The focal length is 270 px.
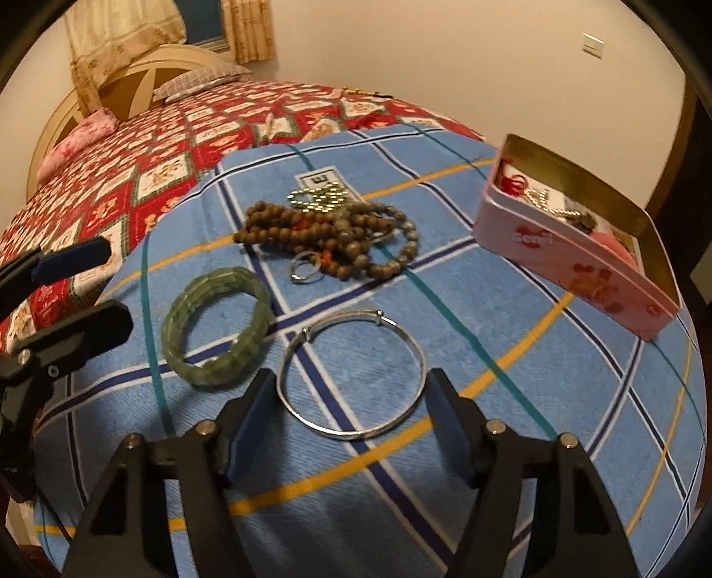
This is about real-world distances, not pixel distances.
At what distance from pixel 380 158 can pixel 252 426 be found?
0.247 meters

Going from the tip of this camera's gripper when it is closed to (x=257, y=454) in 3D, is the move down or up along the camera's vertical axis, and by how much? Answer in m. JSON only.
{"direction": "down", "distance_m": 0.028}

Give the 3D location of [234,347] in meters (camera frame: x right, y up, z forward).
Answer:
(-0.053, -0.020, 0.118)

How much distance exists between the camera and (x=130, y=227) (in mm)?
220

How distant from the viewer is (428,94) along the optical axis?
1110 mm

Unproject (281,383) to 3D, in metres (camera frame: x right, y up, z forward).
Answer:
(-0.031, -0.037, 0.119)

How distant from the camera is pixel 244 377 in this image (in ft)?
0.392

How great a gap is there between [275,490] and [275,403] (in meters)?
0.039

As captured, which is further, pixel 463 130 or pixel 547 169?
pixel 463 130

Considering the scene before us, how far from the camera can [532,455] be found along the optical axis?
6.0cm

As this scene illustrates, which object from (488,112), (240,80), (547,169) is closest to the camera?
(547,169)

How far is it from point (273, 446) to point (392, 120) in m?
0.443

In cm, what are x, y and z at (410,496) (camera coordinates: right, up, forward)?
(2.5, -7.7, 8.7)

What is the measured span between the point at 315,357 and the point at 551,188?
0.295 meters

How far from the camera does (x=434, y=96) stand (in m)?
1.096

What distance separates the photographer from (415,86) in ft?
3.690

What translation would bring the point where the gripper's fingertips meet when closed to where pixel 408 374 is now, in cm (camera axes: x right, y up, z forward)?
(2.7, 0.4, -0.7)

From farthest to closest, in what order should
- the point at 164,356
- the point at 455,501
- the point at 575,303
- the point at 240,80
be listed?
the point at 240,80 > the point at 575,303 > the point at 164,356 > the point at 455,501

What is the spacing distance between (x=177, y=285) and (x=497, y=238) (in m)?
0.213

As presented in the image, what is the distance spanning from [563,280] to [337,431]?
17.9 centimetres

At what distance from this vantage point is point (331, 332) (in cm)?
13.6

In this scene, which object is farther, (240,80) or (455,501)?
(240,80)

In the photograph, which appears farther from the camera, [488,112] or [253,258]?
[488,112]

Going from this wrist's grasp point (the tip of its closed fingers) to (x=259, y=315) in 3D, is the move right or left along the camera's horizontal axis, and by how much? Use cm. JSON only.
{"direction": "left", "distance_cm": 4.5}

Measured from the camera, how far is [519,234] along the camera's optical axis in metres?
0.151

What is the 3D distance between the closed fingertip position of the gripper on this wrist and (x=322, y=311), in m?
0.038

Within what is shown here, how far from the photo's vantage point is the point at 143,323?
0.128 m
